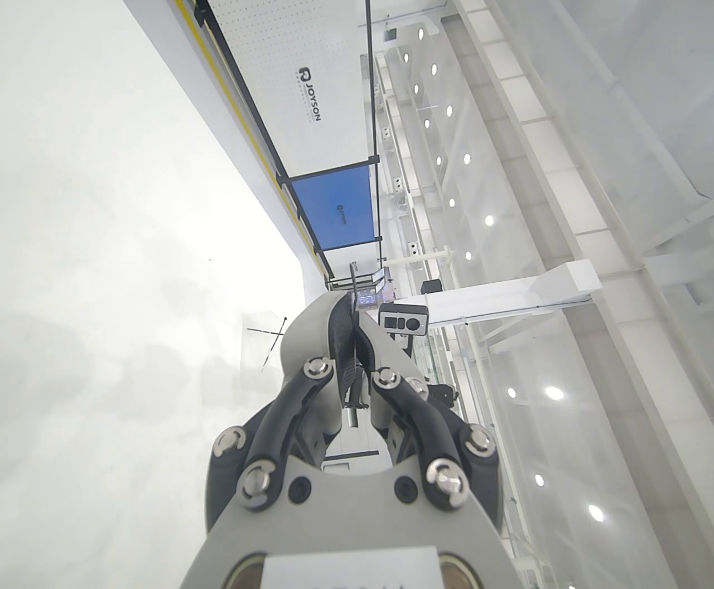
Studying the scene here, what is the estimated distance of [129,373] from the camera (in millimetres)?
202

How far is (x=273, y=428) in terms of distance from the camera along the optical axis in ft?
0.235

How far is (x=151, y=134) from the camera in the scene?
0.266 metres

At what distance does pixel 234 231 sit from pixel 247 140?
1.898m

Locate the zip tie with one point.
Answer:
(352,281)

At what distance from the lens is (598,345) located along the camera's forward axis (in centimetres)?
293.9

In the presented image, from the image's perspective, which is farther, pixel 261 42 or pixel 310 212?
pixel 310 212

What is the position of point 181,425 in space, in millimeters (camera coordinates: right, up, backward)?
(-169, -111, -243)

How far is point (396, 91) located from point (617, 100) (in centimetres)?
448.1

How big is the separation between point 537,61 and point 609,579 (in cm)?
662.0

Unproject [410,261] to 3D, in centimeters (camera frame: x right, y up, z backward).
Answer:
(121.4, 106.0, -538.2)

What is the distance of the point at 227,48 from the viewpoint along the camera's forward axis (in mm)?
1490

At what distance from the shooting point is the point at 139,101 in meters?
0.254

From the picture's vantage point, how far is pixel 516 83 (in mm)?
3546

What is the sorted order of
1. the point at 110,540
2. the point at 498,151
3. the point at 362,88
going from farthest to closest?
the point at 498,151
the point at 362,88
the point at 110,540

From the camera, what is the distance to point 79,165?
7.40 inches

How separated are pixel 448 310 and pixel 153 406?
348.2cm

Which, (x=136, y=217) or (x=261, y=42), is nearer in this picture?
(x=136, y=217)
